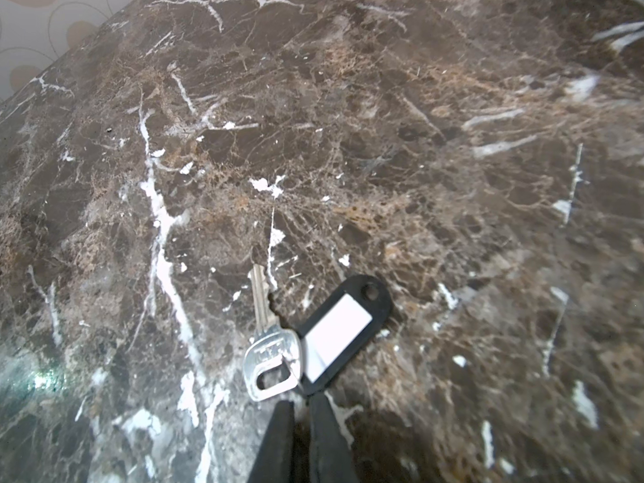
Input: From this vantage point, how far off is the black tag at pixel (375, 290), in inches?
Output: The black tag at pixel (375, 290) sits about 4.4 in away.
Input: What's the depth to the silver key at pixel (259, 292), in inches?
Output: 5.0 in from the camera.
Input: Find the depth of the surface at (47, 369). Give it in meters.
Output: 0.140 m from the camera.
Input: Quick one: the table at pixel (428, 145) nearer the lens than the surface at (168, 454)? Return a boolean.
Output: false
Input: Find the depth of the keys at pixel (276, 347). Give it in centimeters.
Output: 11.0 cm, roughly.
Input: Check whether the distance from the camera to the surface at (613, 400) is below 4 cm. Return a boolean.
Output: false
